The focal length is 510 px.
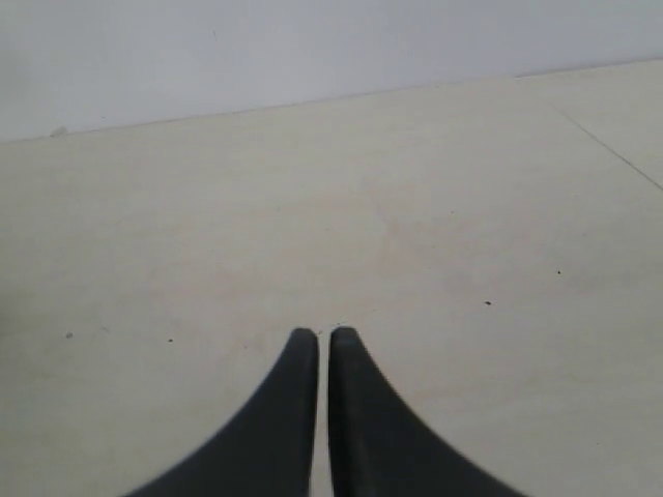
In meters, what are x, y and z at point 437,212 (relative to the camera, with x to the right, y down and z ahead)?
(0.094, -0.013, 0.448)

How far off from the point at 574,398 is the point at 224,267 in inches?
10.18

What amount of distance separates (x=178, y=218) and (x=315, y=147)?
0.18 m

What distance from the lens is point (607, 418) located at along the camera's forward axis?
0.28 metres

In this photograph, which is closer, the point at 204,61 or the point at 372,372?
the point at 372,372

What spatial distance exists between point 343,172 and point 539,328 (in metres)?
0.25

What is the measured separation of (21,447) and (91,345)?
0.248 ft

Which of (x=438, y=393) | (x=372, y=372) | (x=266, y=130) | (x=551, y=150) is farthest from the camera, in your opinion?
(x=266, y=130)

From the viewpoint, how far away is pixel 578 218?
1.398 feet

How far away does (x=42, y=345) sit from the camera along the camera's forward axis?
0.35 metres

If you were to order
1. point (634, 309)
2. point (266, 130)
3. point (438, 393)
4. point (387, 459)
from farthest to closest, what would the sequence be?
point (266, 130) → point (634, 309) → point (438, 393) → point (387, 459)

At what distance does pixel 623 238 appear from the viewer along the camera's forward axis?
40.2cm

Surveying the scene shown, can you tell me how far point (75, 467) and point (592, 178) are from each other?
1.517 feet

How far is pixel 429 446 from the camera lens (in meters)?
0.07

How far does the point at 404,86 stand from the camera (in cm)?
68.6

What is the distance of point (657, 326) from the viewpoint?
329mm

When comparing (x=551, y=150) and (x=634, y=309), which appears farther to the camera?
(x=551, y=150)

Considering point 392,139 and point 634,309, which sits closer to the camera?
point 634,309

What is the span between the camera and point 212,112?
662 millimetres

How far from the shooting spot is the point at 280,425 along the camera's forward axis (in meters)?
0.07

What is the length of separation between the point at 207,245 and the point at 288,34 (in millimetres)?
317

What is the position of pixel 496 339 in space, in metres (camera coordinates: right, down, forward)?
(0.107, 0.072, 0.329)

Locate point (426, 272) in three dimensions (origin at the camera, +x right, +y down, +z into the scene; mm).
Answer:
(73, 34, 385)
